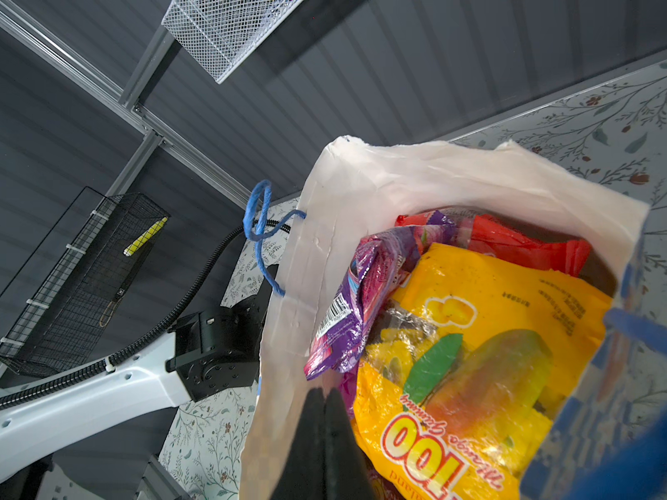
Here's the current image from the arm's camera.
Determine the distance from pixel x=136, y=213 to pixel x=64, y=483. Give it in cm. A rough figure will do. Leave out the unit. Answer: 56
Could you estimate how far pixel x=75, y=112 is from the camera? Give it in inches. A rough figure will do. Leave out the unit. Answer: 26
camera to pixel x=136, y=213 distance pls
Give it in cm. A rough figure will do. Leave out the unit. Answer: 71
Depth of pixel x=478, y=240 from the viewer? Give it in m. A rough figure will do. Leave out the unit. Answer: 0.26
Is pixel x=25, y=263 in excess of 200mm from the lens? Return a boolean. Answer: true
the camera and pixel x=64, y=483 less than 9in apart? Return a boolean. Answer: false
